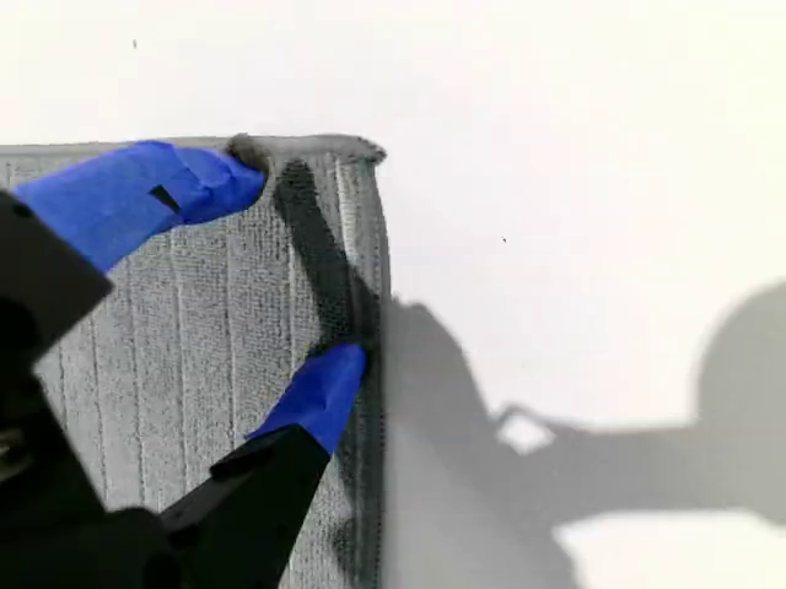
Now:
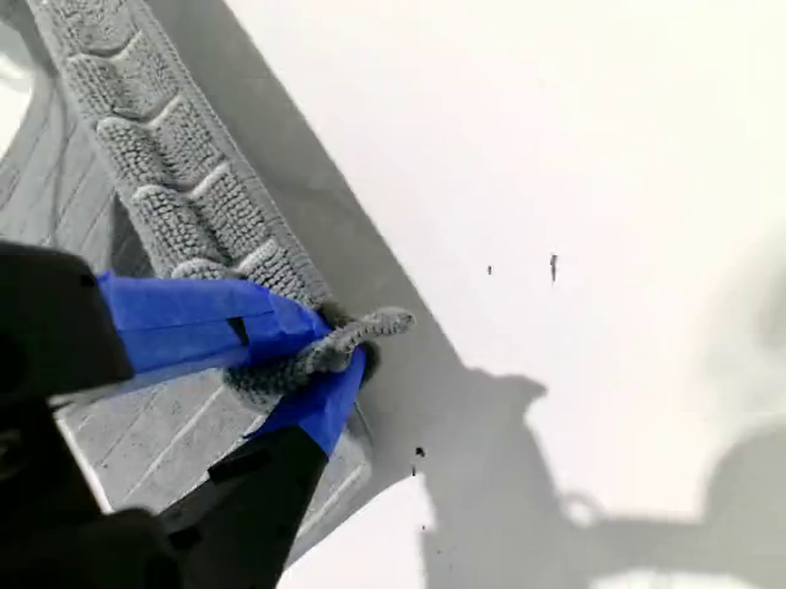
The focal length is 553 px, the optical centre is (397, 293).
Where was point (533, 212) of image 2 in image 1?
out of view
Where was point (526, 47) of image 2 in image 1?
out of view
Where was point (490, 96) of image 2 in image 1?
out of view
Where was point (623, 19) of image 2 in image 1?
out of view
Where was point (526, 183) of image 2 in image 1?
out of view
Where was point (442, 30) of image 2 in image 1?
out of view
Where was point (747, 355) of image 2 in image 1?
out of view
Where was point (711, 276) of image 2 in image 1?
out of view
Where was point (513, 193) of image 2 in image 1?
out of view
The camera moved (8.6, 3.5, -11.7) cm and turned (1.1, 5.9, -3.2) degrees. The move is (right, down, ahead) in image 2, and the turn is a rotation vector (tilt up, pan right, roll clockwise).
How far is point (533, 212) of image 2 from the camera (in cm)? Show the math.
Same point in image 1: out of view, so can't triangulate
Depth by eye ≈ 17.7 cm
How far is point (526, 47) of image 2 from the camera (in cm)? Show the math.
Same point in image 1: out of view, so can't triangulate
Depth by eye ≈ 17.1 cm
